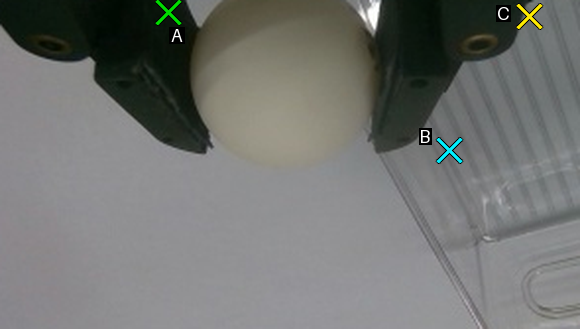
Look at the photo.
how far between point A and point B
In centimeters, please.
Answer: 19.1
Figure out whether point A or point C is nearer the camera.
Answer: point A
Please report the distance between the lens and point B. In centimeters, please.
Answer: 23.2
